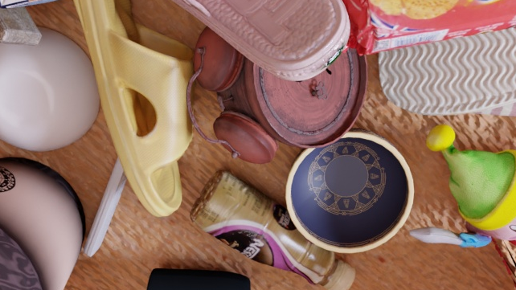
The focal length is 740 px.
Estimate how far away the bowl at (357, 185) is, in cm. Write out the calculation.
Edge pixels: (285, 193), (414, 193)
Actual span ≈ 11.8 cm
Span in pixels = 414 - 285 = 129 px
Depth = focal length * actual span / span in pixels = 740 * 11.8 / 129 = 67.7 cm
